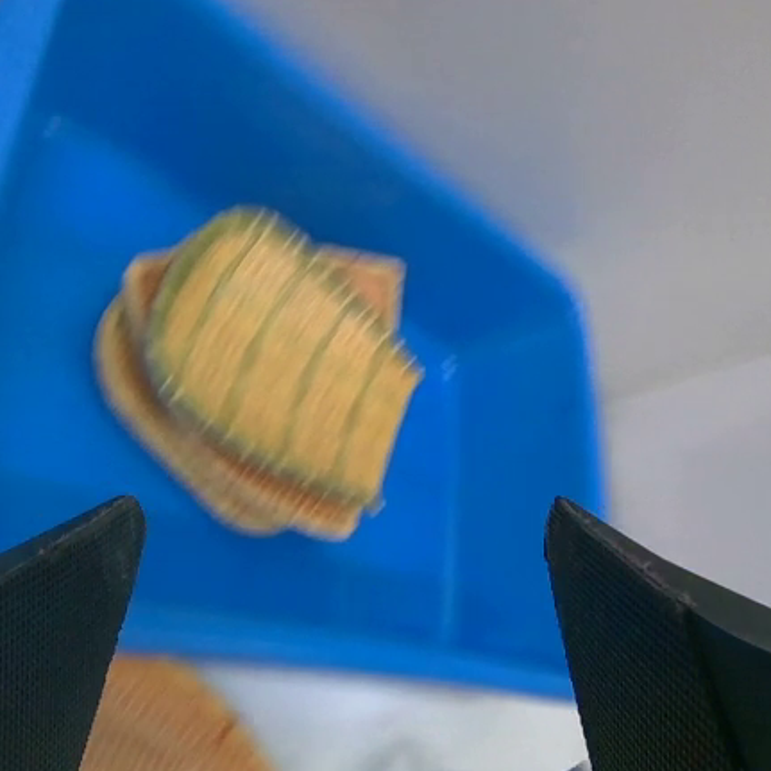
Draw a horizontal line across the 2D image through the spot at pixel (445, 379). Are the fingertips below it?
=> Yes.
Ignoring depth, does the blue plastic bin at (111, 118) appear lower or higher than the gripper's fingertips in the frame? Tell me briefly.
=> In the frame, the blue plastic bin at (111, 118) appears higher than the gripper's fingertips.
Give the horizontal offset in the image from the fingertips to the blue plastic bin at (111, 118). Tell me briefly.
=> Around 0.166 metres left.
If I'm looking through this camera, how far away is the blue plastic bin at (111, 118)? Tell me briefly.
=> That's 0.459 metres.
